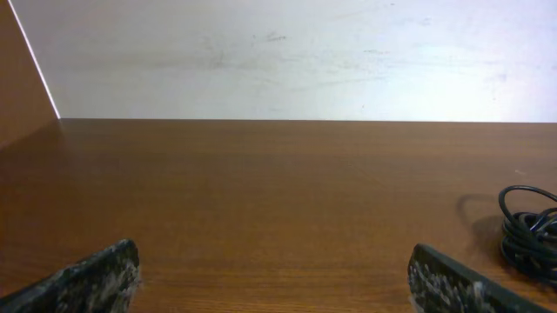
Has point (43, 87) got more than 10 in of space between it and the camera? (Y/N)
Y.

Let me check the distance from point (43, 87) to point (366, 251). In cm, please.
~72.7 cm

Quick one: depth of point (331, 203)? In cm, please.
Estimated at 38.2 cm.

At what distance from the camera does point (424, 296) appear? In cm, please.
Approximately 8.7 cm.

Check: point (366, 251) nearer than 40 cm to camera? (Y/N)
Y.

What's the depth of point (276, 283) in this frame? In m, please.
I'd say 0.278 m.

